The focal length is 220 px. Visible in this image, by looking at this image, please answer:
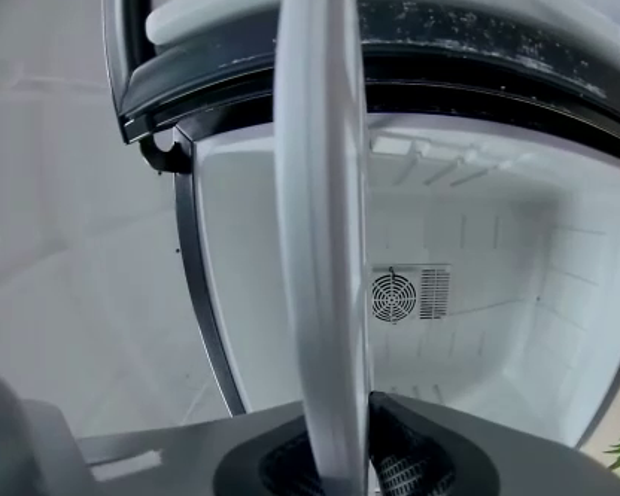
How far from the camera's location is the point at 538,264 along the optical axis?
0.26m

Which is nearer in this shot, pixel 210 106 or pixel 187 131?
pixel 210 106

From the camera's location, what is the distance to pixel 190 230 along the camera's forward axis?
17.5 centimetres

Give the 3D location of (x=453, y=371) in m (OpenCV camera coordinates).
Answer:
(0.270, 0.234, 0.328)

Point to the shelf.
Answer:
(324, 213)

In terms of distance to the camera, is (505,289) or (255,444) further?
(505,289)

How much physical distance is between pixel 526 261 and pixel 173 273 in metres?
4.00

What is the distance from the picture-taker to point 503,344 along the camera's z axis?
298 millimetres

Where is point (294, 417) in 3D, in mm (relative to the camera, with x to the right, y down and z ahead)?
(-9, 63, 71)

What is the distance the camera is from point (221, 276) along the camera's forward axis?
0.18 m

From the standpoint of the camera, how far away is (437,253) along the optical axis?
319 mm

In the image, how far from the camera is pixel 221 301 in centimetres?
18.0

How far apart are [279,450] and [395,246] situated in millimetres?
321

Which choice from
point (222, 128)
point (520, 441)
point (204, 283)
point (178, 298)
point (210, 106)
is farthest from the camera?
point (178, 298)

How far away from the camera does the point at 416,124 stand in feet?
0.41

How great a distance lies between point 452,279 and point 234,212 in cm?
32.9

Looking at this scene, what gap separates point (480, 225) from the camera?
0.968 ft

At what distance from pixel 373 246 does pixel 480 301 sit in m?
0.22
